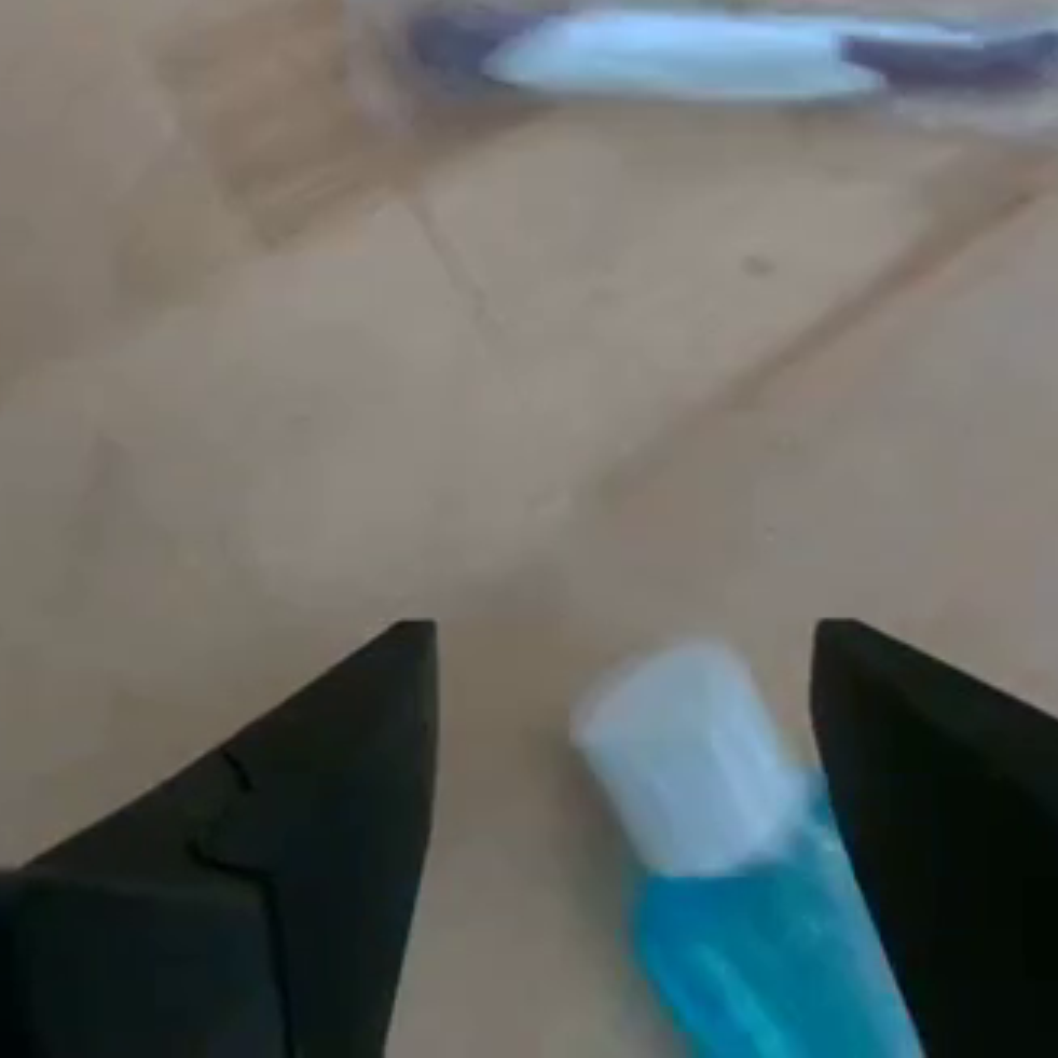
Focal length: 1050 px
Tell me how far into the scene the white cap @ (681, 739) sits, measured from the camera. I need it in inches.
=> 4.8 in.
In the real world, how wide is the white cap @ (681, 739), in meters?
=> 0.021 m.
